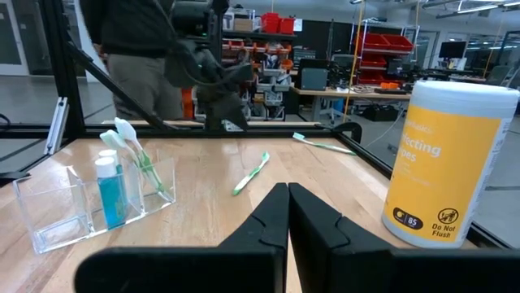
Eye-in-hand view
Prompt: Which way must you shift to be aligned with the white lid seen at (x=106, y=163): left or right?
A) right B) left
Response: B

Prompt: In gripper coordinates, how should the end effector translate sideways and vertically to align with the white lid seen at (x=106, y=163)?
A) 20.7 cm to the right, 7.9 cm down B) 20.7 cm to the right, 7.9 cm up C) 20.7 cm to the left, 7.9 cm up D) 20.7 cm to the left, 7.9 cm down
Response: D

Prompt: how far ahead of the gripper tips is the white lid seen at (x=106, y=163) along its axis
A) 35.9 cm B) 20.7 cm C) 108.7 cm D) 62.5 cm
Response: B

